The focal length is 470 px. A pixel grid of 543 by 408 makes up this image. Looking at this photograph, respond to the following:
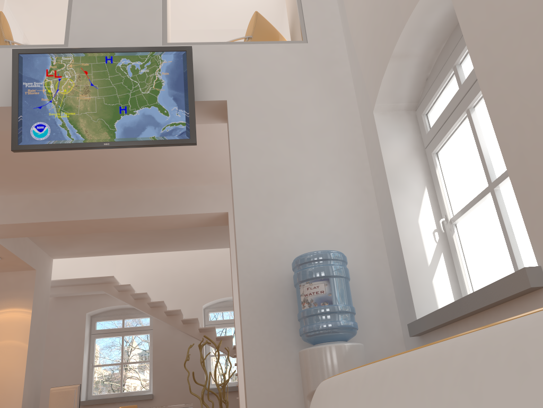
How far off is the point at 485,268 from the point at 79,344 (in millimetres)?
8171

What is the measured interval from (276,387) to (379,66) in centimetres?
238

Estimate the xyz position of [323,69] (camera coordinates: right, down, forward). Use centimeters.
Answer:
(46, -119, 418)

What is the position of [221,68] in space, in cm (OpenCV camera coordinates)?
(-43, -118, 410)

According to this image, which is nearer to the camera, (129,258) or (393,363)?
(393,363)

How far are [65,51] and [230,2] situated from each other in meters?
1.61

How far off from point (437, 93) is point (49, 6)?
3.46 meters

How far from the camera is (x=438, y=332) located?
275 cm

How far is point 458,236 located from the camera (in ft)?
10.4

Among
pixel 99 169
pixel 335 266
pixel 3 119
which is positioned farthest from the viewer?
pixel 99 169

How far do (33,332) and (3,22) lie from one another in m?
5.14

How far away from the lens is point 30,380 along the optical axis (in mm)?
7262

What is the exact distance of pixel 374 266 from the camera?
11.4ft

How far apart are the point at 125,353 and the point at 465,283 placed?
979cm

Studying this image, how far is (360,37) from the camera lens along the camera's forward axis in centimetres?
388

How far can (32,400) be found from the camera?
7282 mm

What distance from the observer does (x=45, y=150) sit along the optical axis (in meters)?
3.60

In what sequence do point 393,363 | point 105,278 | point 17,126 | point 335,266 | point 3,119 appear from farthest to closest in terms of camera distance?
point 105,278, point 3,119, point 17,126, point 335,266, point 393,363

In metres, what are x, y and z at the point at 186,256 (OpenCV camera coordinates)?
(-1.81, 1.11, 9.99)

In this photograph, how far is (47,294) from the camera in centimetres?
814

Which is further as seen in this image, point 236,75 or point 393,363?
point 236,75

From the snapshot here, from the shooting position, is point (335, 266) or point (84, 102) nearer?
point (335, 266)

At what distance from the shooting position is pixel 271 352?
10.4 ft
